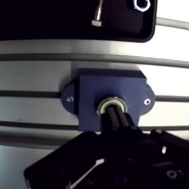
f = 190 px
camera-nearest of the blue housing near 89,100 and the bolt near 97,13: the bolt
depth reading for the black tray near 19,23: 185 mm
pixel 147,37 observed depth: 193 mm
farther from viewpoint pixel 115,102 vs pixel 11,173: pixel 11,173
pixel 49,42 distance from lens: 210 mm
